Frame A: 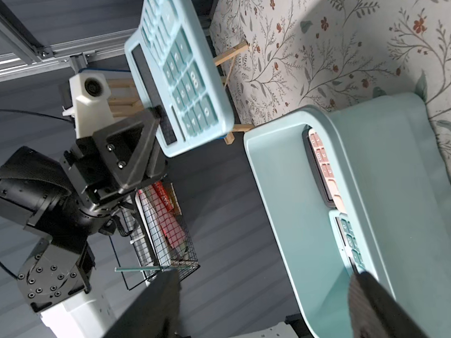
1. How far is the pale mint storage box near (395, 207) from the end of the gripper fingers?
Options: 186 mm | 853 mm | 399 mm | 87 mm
186 mm
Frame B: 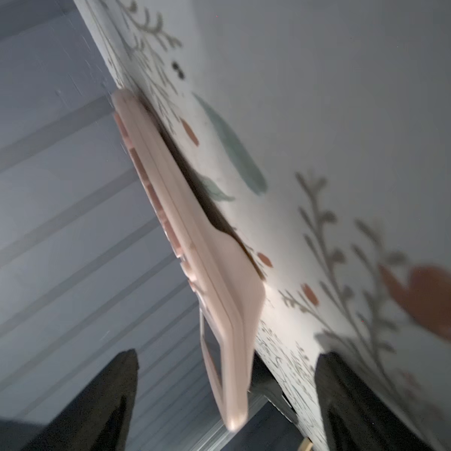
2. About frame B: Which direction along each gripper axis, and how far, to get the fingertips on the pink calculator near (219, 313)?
5 mm to the left / 13 mm up / 11 mm forward
